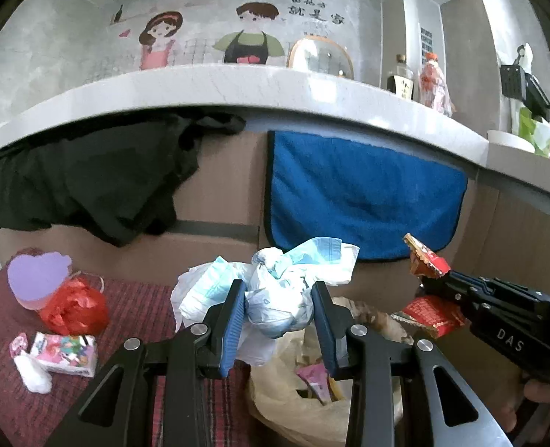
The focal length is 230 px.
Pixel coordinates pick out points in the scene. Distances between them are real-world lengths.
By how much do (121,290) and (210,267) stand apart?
1.006ft

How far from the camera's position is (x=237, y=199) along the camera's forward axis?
0.297 m

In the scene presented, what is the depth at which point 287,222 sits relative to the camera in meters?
0.295

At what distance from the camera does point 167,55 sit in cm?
63.6

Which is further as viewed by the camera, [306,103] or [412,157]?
[412,157]

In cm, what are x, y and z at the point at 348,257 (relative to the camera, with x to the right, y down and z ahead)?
(4.9, 2.3, 14.3)

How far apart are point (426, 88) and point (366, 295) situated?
58.0 centimetres

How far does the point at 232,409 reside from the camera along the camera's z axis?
17.5 cm

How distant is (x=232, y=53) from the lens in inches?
26.06

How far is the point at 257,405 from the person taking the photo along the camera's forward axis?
18.9cm

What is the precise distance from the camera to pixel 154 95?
216 mm

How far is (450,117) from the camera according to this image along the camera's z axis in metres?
0.457

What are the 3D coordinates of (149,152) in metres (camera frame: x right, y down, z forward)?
(-0.153, -0.086, 0.236)

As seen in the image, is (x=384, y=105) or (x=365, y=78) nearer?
(x=384, y=105)

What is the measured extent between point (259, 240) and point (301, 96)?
20.0 centimetres

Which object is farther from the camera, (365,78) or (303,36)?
(365,78)

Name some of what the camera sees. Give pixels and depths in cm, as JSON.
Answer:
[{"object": "grey counter", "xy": [239, 87], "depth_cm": 22.4}, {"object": "maroon mat", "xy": [137, 309], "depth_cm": 28.1}]

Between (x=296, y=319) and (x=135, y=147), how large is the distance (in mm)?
269
